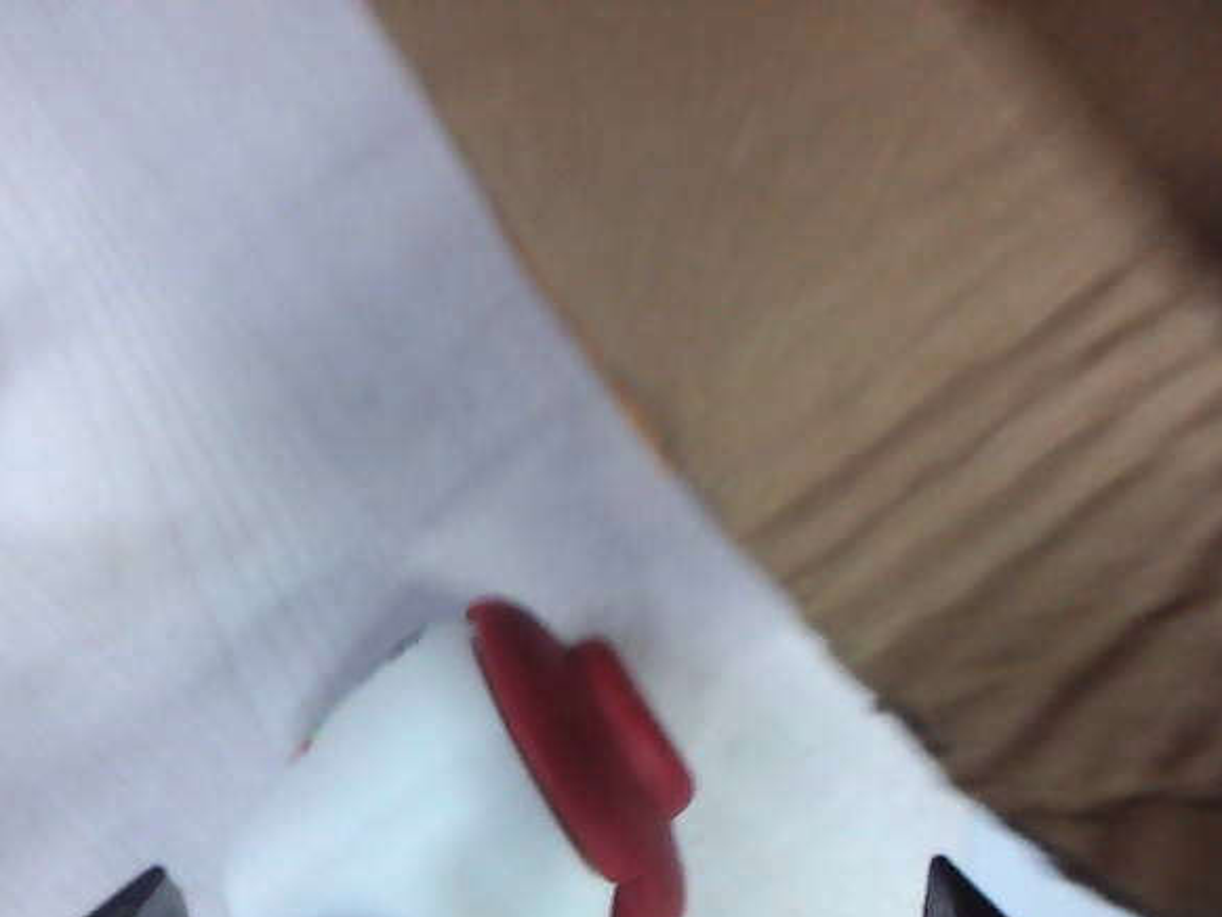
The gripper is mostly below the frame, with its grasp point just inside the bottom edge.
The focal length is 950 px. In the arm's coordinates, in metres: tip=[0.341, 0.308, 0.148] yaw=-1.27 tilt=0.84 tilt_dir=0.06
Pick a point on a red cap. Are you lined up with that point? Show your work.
Red cap: pixel (611, 777)
Spot straight below the gripper: (503, 831)
Offset right in the image ≈ 0.019 m
Offset up in the image ≈ 0.008 m
Image right, in the arm's axes = (cos(yaw), sin(yaw)) = (cos(-1.27), sin(-1.27)) = (0.296, -0.955)
Image up, in the arm's axes = (-sin(yaw), cos(yaw)) = (0.955, 0.296)
Move = offset right · image right + offset up · image up = 0.019 · (0.296, -0.955) + 0.008 · (0.955, 0.296) = (0.013, -0.016) m
New position = tip + move = (0.341, 0.308) + (0.013, -0.016) = (0.354, 0.292) m
Length of the move = √(0.013² + (-0.016)²) = 0.021 m
Lined up (within 0.02 m)? 0.021 ≥ 0.02, so no
